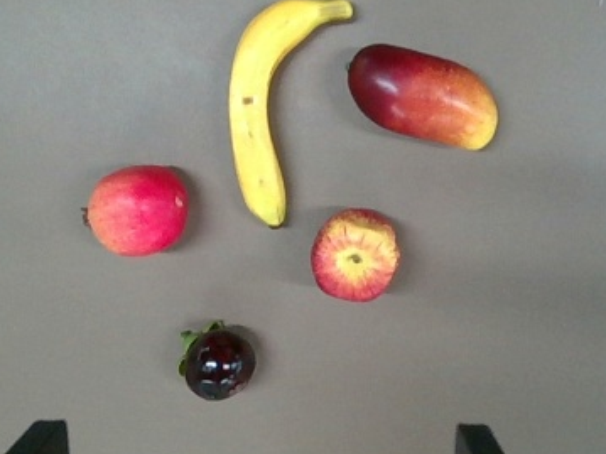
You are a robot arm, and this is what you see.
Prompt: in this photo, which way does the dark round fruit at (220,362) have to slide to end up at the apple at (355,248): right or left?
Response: right

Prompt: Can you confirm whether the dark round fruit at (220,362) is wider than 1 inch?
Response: yes

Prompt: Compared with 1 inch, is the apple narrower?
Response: no

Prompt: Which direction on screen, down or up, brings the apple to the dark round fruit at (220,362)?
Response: down

